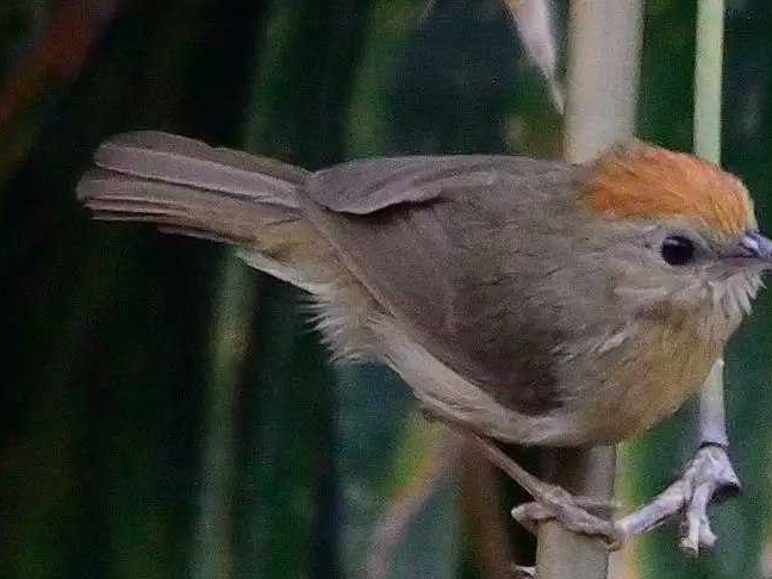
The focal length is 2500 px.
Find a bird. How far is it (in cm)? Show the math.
Location: (483, 279)
Opposite edges: (76, 187), (734, 330)
Apparent span = √((734 - 76)² + (330 - 187)²) = 673 px
True span ≈ 9.8 cm
Distance = focal length × true span / apparent span = 2500 × 9.8 / 673 = 36.4 cm
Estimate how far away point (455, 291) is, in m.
0.370
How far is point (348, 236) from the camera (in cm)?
37.2
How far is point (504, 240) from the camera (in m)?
0.369
